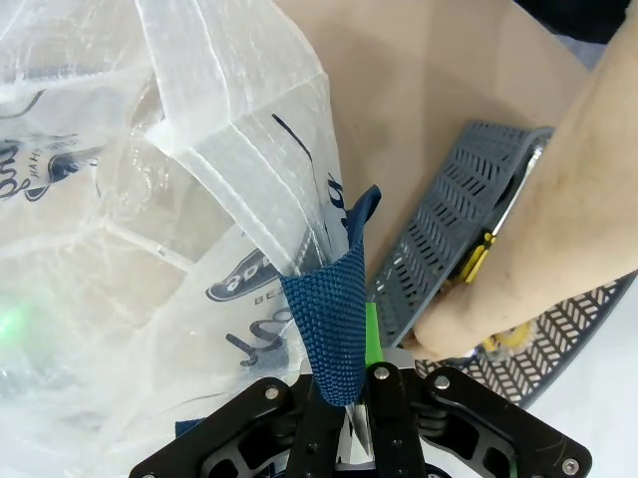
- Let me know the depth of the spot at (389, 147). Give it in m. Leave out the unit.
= 0.343
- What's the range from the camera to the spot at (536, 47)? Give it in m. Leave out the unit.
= 0.294
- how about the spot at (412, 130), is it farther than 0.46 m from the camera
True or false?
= false
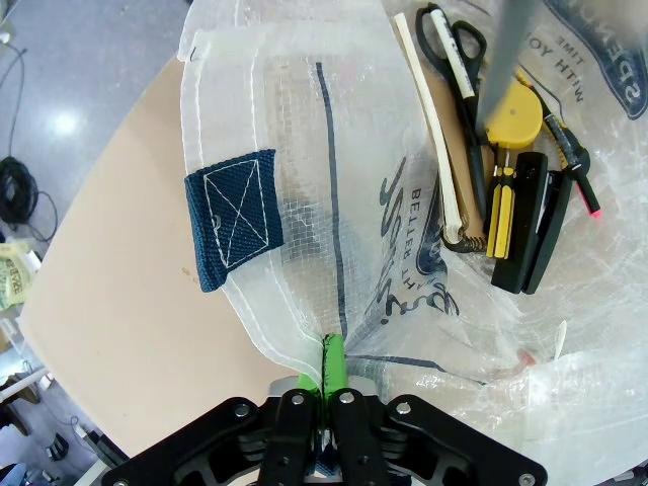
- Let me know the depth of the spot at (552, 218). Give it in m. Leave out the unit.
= 0.252
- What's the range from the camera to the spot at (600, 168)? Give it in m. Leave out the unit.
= 0.277
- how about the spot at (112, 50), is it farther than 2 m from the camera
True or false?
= false
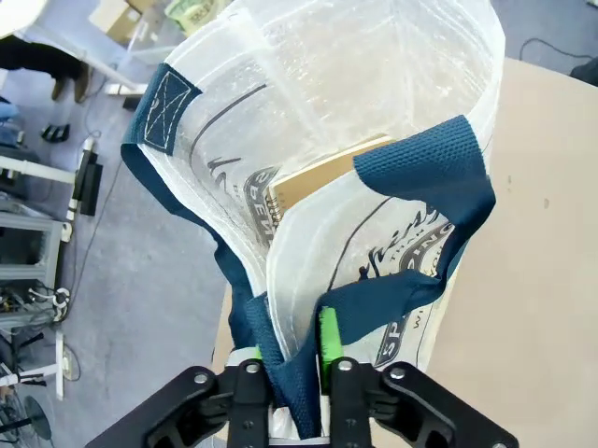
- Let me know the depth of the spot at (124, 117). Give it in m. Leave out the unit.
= 1.587
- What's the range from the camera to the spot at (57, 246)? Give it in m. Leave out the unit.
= 1.628
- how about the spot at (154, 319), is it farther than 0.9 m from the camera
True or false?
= true
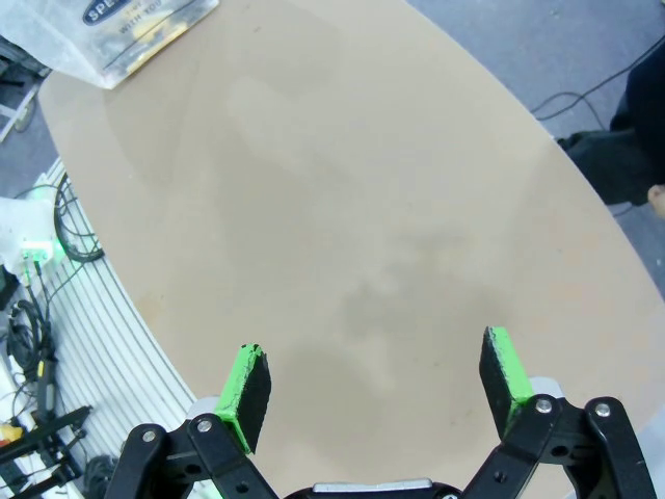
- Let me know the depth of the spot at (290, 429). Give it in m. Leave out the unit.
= 0.462
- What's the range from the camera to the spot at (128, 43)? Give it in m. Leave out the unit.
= 0.477
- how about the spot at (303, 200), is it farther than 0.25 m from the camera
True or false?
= true
